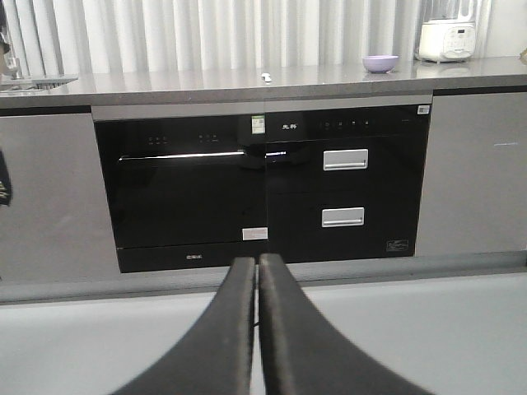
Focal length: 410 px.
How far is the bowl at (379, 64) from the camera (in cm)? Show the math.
Physical size ≈ 11.1 cm
Edge pixels: (363, 64), (394, 64)
Size in the image = 394 - 363 = 31 px
Depth = focal length · physical size / size in the image = 410 · 11.1 / 31 = 146.8 cm
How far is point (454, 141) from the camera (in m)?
1.473
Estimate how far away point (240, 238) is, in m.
1.568
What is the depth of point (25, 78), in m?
1.852
